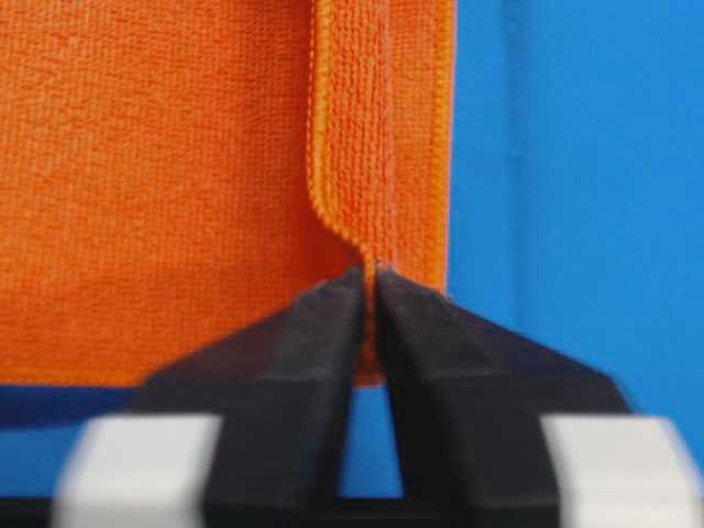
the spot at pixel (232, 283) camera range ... 0.19 m
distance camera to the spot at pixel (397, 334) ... 0.12 m
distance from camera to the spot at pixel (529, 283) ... 0.22 m
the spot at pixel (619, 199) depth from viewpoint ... 0.23 m
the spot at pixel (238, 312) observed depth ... 0.19 m
